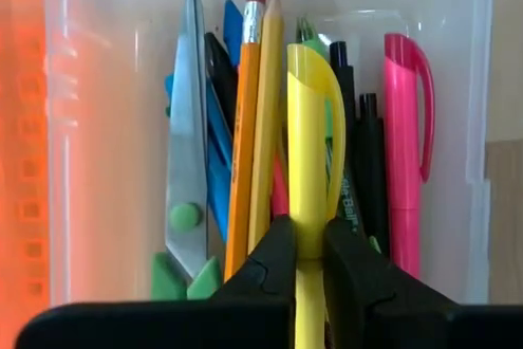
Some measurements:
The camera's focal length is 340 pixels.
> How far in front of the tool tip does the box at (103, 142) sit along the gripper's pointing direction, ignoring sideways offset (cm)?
3.3cm
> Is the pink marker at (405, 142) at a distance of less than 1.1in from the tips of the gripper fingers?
no
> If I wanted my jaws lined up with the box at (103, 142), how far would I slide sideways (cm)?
left 8.1cm
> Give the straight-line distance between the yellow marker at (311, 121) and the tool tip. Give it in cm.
3.8cm
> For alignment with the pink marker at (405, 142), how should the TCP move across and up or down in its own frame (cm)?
right 3.0cm; up 2.7cm
